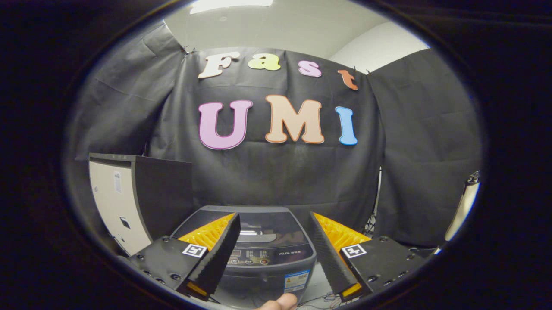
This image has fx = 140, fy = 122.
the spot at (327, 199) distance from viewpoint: 0.736 metres
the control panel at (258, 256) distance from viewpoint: 0.231 metres
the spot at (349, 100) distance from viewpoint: 0.819 metres
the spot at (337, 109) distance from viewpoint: 0.782 metres
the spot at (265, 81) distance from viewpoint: 0.705 metres
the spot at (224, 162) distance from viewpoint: 0.662 metres
